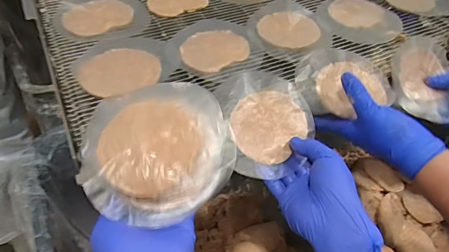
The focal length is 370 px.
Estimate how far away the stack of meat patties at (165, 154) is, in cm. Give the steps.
Opposite edges: (80, 154), (236, 154)
Actual size ~ 14.7 cm
Size in the image = 236 - 80 = 156 px
Distance from the camera = focal length * actual size / size in the image = 370 * 14.7 / 156 = 34.9 cm
